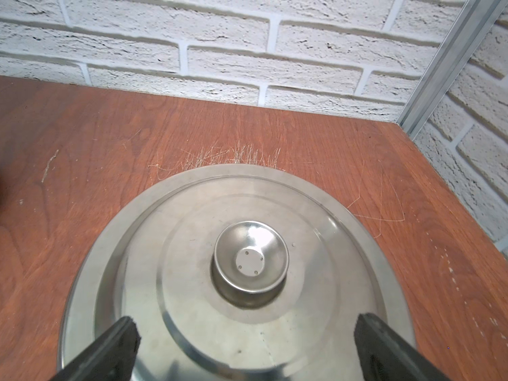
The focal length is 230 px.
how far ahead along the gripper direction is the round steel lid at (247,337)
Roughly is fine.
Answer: 3cm
